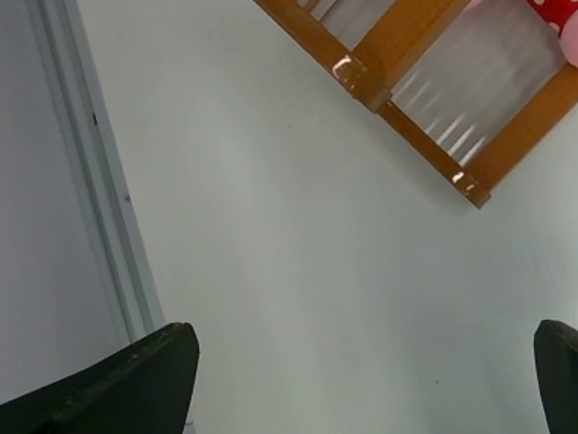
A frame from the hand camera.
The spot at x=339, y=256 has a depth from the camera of 0.392 metres.
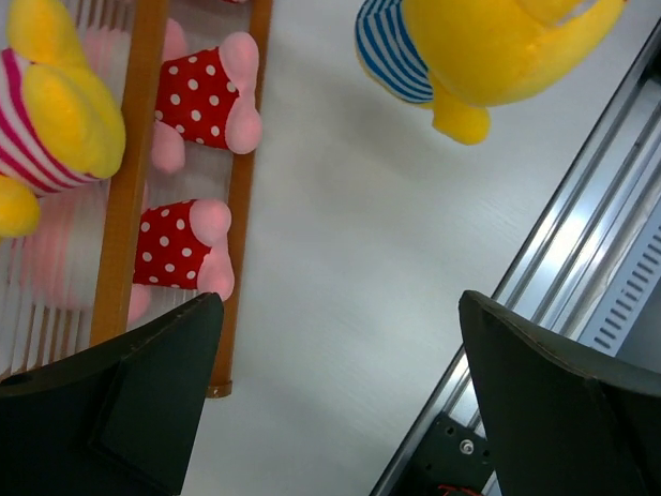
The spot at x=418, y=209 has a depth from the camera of 0.428 metres.
